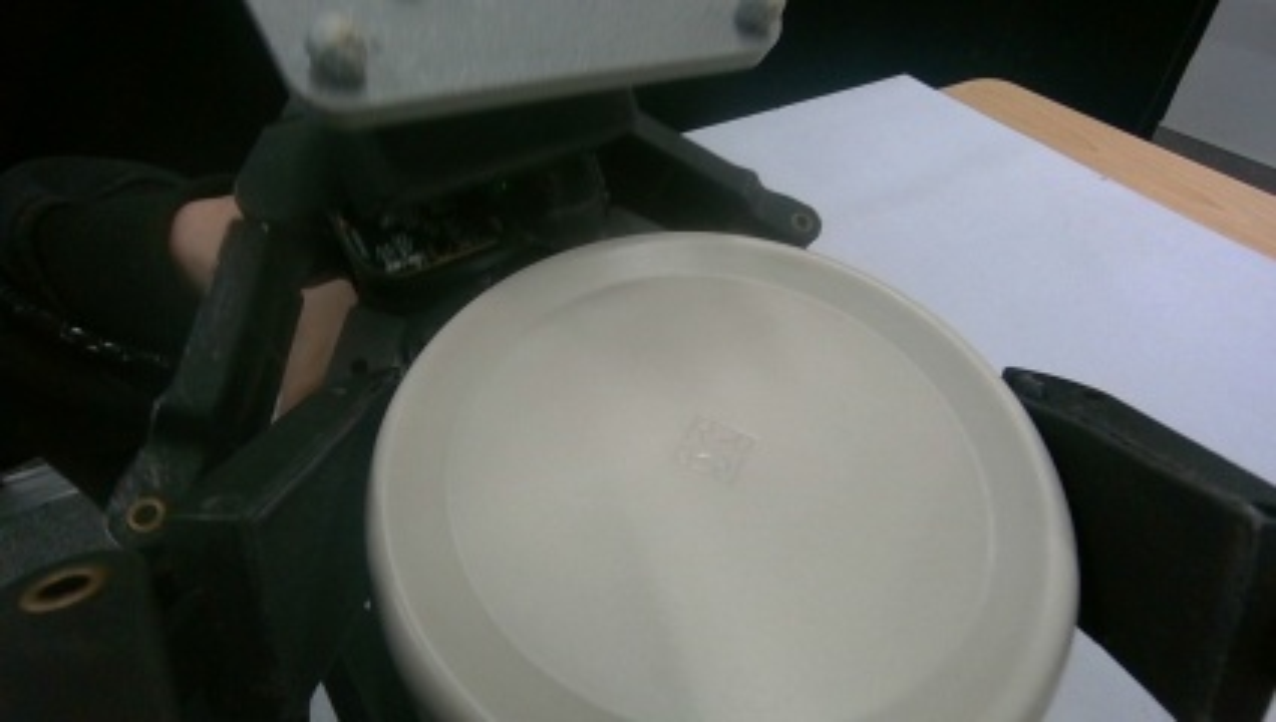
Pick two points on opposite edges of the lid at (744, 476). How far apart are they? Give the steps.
Physical size ≈ 7.5 cm
Endpoints: (374, 476), (1054, 476)
Apparent size = 1054 − 374 = 680 px
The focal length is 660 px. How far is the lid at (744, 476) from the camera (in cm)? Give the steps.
Depth = focal length × physical size / apparent size = 660 × 7.5 / 680 = 7.3 cm
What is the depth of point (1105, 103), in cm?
118.6
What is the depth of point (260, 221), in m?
0.106
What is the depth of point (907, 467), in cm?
7.4
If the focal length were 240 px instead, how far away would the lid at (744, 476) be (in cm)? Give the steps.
Depth = focal length × physical size / apparent size = 240 × 7.5 / 680 = 2.6 cm
